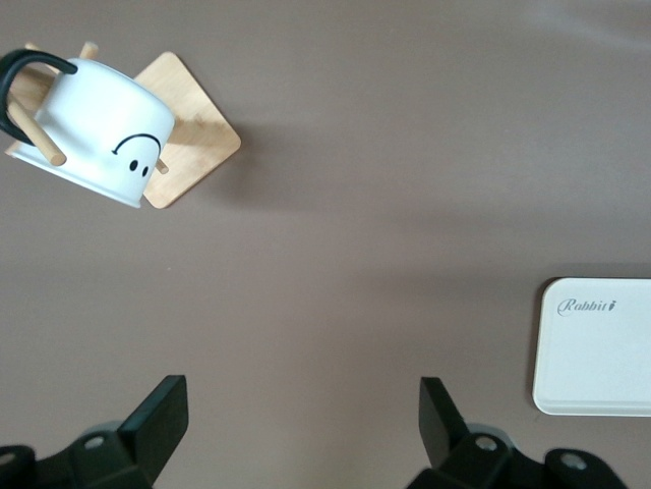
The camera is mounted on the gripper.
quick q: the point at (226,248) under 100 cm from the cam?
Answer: Yep
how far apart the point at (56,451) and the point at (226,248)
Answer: About 44.8 cm apart.
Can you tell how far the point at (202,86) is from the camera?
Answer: 55.3 cm, roughly.
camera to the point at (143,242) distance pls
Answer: I'd say 58.9 cm.
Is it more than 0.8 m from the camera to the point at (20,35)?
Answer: Nope
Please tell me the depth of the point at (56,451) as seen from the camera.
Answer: Around 64.2 cm.
